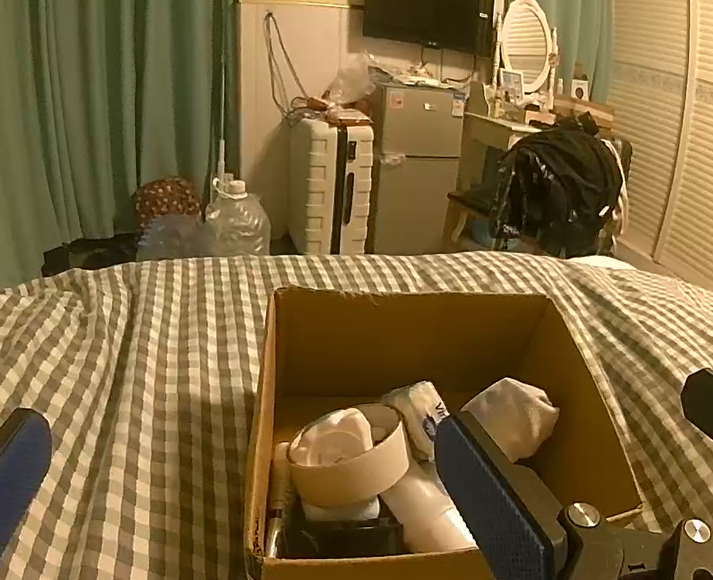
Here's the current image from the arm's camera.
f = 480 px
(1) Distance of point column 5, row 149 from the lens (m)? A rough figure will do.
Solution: about 1.24m
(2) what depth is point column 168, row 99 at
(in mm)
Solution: about 1955mm
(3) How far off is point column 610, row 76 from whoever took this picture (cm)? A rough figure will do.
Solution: about 248cm
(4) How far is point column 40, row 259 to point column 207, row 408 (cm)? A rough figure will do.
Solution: about 178cm
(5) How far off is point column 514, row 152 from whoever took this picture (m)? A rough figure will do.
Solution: about 1.43m
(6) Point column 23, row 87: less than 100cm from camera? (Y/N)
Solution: N
